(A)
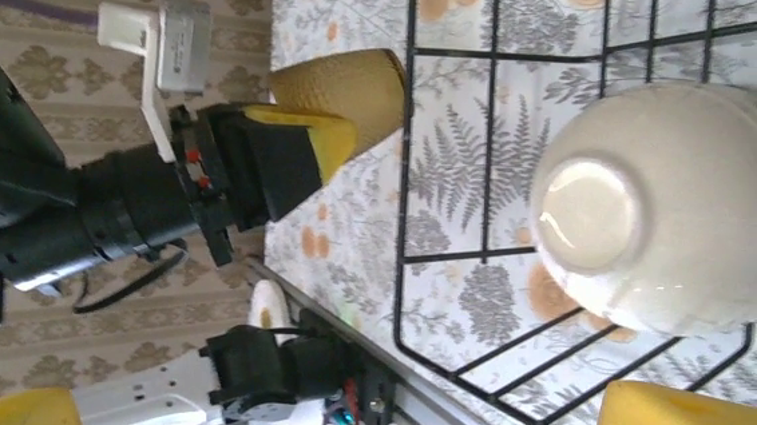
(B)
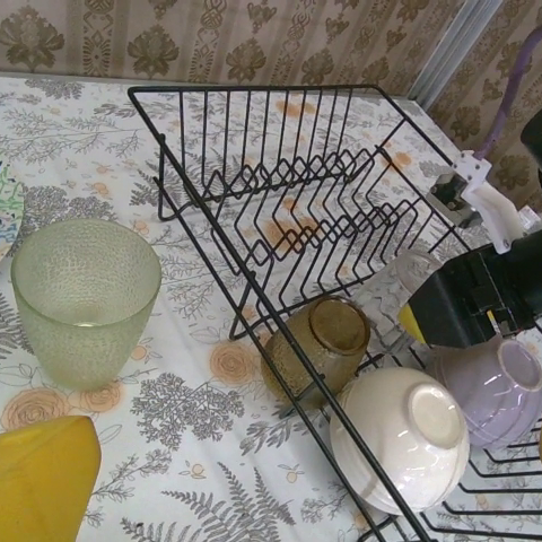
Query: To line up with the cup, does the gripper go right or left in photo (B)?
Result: left
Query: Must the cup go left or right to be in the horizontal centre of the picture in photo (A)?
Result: left
